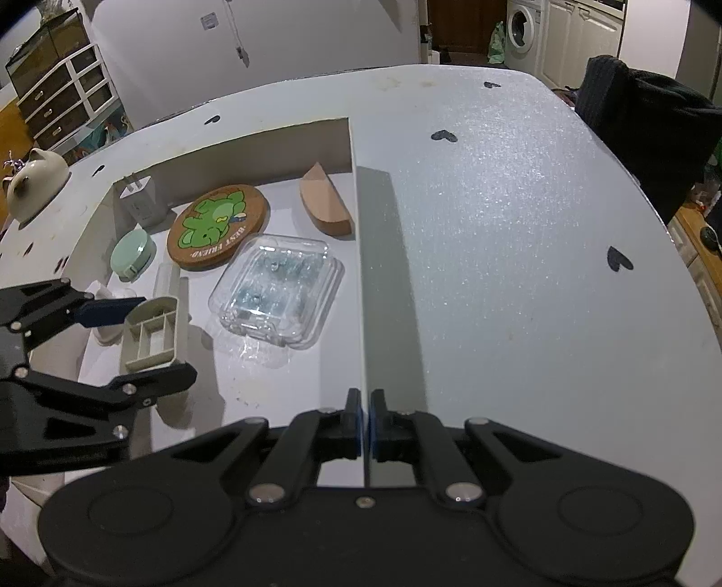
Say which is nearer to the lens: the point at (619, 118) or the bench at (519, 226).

the bench at (519, 226)

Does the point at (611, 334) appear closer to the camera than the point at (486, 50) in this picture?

yes

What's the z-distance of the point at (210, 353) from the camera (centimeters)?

20.5 cm

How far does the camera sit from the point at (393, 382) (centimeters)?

18.5 cm

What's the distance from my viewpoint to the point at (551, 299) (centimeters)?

20.1 cm

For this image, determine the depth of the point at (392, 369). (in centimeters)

19.0 cm

